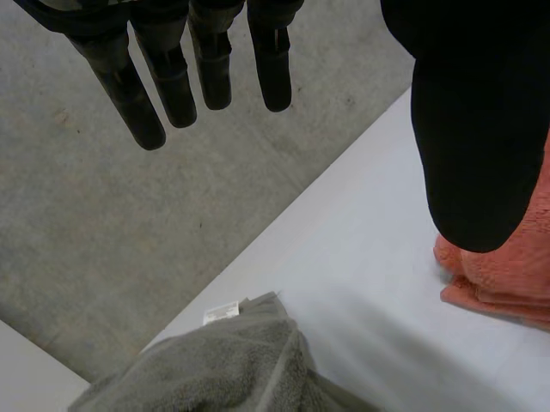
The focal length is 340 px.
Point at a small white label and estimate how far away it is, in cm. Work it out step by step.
Position in the image: (228, 311)
Endpoints: (203, 318), (238, 307)
Size in the image = √((238 - 203)² + (318 - 307)²) = 37 px
Real size ≈ 4.3 cm
Depth = focal length · real size / size in the image = 340 · 4.3 / 37 = 39.5 cm
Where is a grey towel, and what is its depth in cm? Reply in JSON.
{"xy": [245, 362], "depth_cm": 27.0}
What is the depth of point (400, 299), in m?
0.297
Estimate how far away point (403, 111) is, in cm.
68.5
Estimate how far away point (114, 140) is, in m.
0.618
